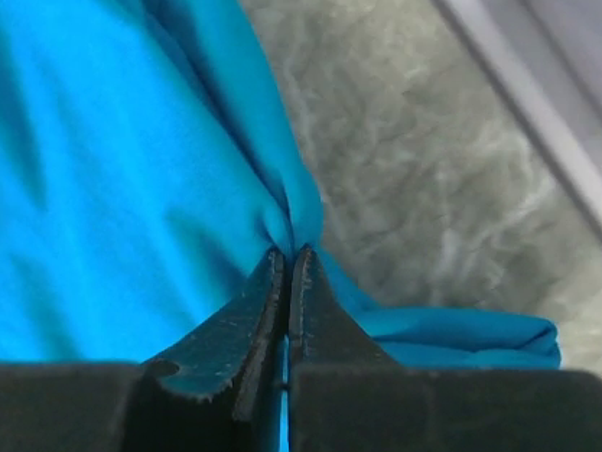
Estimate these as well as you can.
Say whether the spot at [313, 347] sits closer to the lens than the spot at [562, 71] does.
Yes
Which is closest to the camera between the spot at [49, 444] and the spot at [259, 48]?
spot at [49, 444]
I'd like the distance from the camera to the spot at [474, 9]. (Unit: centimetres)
17.2
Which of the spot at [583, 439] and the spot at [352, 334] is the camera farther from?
spot at [352, 334]
